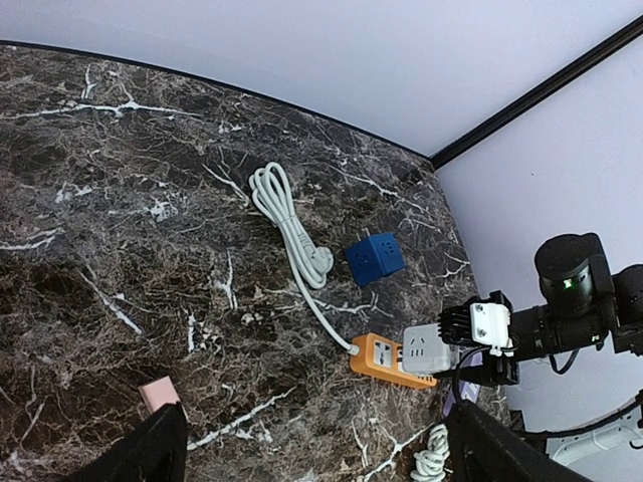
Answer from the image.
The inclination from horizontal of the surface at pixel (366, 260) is 88°.
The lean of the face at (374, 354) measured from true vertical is 88°.
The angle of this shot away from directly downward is 47°.
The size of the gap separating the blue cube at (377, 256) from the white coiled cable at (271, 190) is 6.4 cm.
